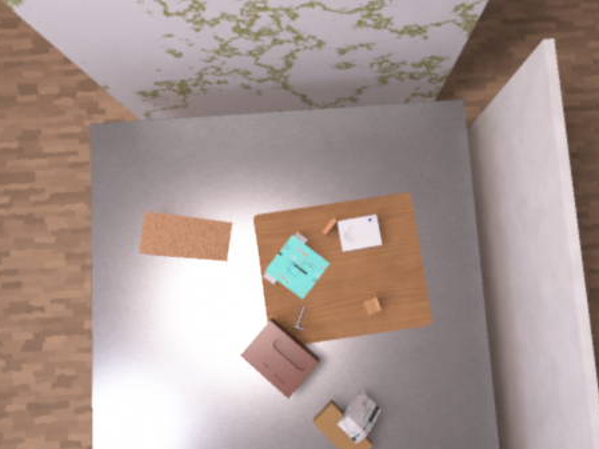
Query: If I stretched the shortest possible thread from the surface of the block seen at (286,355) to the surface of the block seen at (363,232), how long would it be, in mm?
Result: 218 millimetres
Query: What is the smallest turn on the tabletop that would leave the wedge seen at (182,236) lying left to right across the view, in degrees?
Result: 6°
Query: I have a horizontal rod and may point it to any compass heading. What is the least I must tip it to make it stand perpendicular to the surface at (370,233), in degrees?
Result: 90°
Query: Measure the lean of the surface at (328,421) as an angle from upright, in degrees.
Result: 89°
